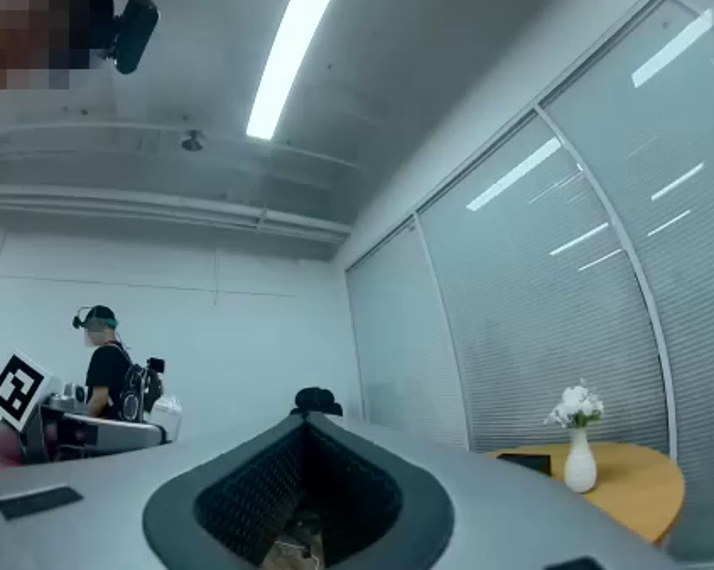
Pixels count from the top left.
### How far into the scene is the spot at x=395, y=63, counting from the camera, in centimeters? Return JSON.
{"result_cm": 198}

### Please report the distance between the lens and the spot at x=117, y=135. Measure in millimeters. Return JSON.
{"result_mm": 1645}

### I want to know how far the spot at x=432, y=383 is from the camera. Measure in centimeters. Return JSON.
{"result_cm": 174}

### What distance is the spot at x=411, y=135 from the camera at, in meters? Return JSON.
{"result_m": 2.06}

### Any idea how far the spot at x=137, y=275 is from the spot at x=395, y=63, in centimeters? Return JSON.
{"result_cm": 318}

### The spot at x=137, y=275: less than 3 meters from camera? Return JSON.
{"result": true}

